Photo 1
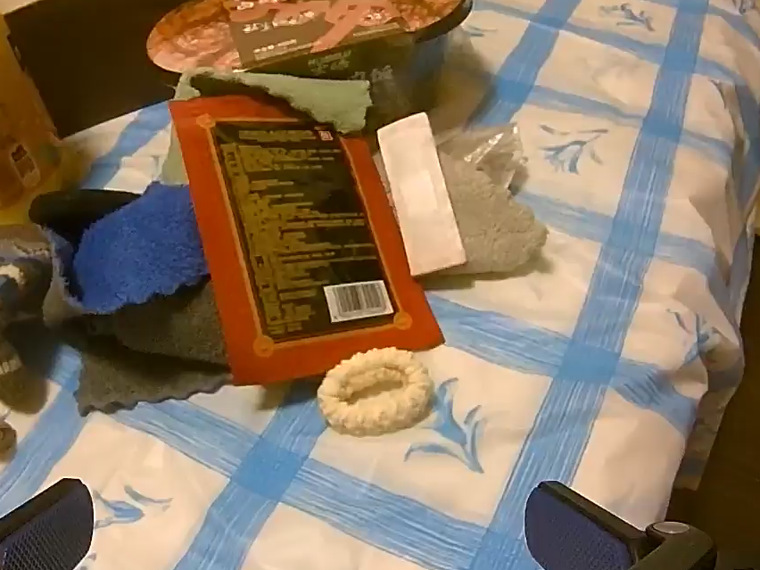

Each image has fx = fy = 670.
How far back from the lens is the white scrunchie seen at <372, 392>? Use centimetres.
32.1 cm

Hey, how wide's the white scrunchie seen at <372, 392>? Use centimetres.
5.4 cm

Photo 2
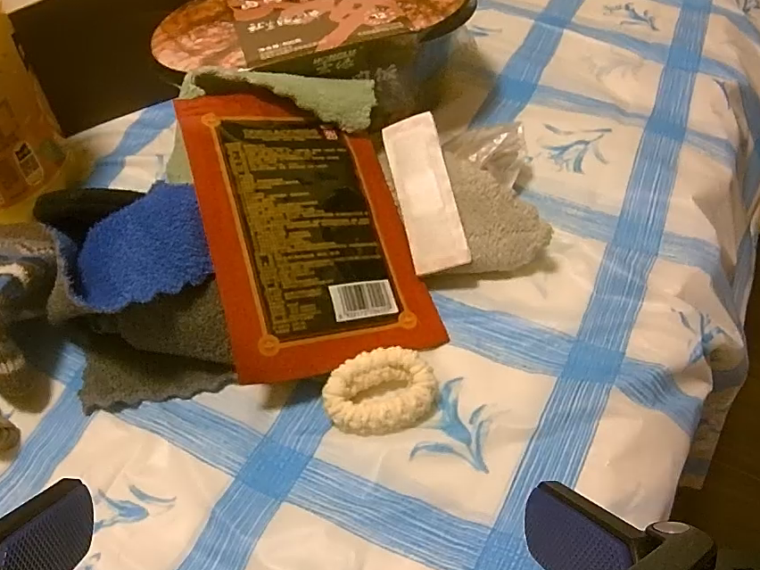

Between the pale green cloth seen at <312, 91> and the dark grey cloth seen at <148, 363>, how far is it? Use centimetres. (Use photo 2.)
17.3 cm

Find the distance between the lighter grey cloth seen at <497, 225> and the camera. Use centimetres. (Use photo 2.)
34.0 cm

